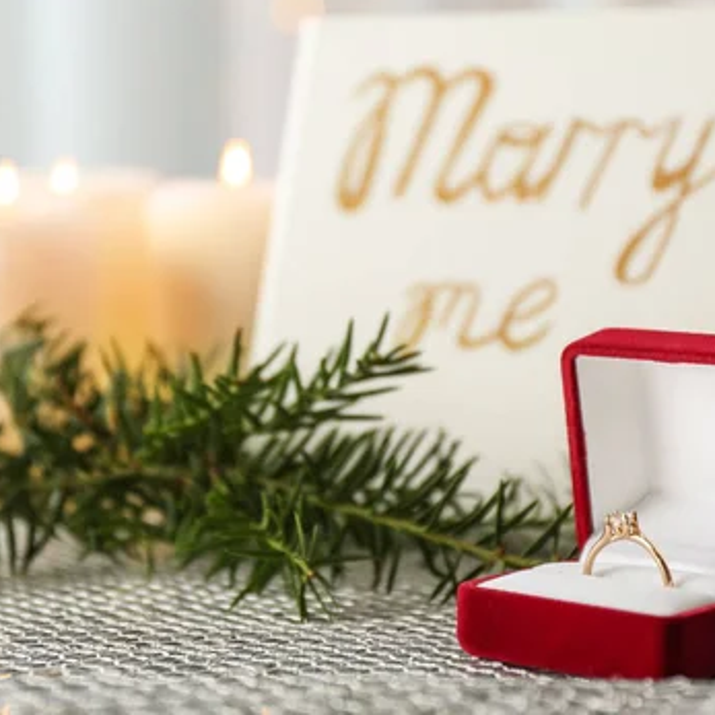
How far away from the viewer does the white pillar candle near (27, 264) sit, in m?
around 0.76 metres
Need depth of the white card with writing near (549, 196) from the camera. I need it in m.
around 0.72 metres
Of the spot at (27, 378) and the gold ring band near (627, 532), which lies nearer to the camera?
the gold ring band near (627, 532)
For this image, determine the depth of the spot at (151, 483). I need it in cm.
around 67 centimetres
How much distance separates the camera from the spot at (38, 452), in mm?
around 676 millimetres
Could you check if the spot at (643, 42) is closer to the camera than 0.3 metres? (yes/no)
no
